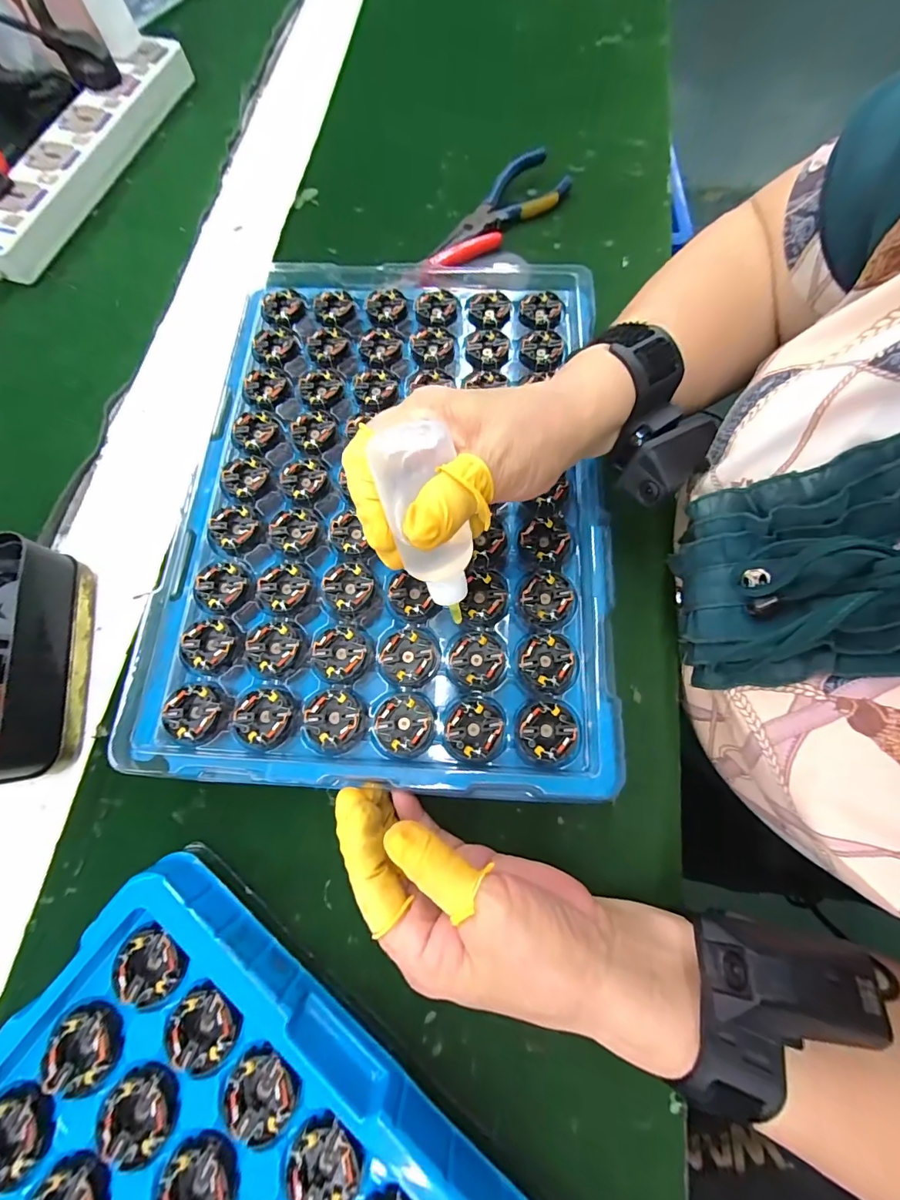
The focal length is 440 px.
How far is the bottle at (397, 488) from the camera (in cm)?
20.7
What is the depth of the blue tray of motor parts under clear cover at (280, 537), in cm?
28.7
